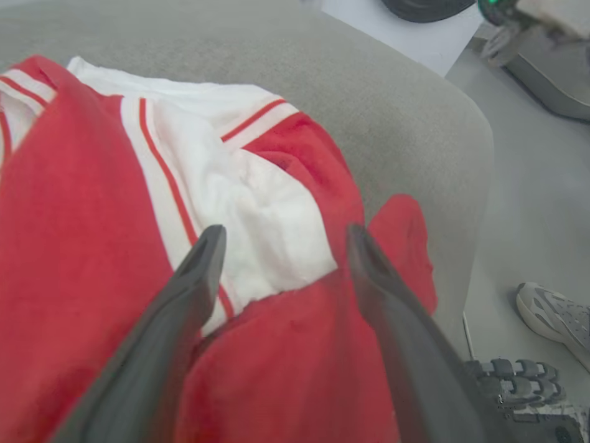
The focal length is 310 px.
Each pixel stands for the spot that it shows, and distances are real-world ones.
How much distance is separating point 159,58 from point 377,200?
200 mm

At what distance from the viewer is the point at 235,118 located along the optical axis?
0.617 ft

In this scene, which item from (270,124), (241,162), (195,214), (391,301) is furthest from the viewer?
(270,124)

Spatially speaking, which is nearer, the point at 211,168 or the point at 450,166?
the point at 211,168

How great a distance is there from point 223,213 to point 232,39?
9.03 inches

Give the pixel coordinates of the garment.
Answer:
[68,247]

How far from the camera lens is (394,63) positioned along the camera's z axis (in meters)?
0.372

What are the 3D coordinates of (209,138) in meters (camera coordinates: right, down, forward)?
(-0.044, -0.043, 0.156)

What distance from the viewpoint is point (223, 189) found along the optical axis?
5.46 inches

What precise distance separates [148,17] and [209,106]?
6.14 inches

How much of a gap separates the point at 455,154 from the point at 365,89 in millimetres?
110

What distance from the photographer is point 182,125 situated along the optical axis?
160mm

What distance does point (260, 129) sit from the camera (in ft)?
0.598

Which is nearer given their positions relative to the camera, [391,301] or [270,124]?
[391,301]

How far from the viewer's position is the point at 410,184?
0.243m

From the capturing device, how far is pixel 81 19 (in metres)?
0.239

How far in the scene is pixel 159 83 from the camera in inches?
8.15

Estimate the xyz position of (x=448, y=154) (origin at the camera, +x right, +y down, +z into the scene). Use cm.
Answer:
(14.6, -6.3, 28.5)
